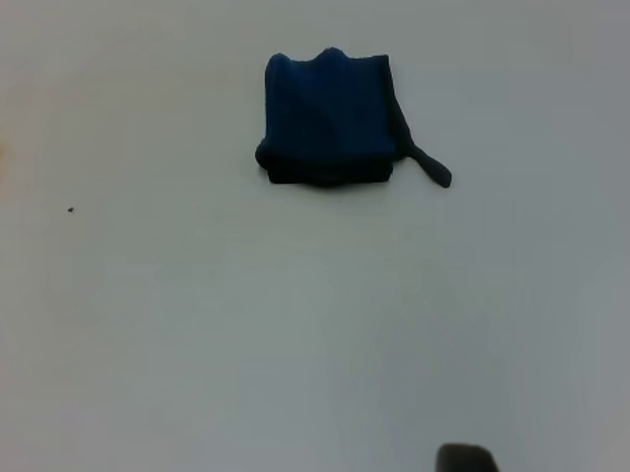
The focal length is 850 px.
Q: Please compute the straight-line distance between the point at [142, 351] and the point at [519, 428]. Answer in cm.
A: 23.0 centimeters
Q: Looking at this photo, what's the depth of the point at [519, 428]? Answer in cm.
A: 48.7 centimeters
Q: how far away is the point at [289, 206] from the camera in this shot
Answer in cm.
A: 57.9 centimeters
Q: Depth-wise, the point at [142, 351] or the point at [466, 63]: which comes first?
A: the point at [142, 351]
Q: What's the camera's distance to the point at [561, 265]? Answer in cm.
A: 54.8 centimeters
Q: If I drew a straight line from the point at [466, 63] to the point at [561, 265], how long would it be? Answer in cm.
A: 18.7 centimeters
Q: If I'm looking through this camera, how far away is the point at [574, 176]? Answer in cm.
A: 58.8 centimeters
